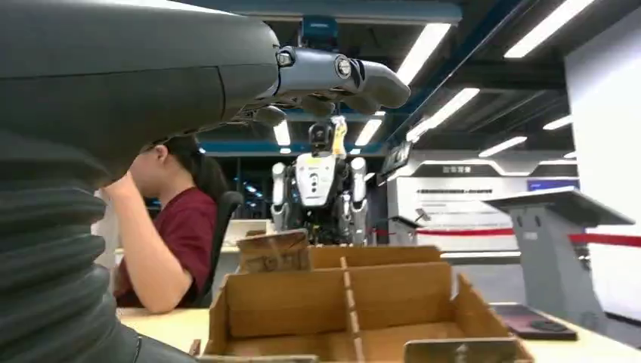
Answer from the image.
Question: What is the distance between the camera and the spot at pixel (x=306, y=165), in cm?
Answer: 202.5 centimetres.

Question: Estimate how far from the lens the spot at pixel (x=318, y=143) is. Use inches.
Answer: 83.8 inches.

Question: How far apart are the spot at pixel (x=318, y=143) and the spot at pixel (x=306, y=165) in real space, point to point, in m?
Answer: 0.200 metres.

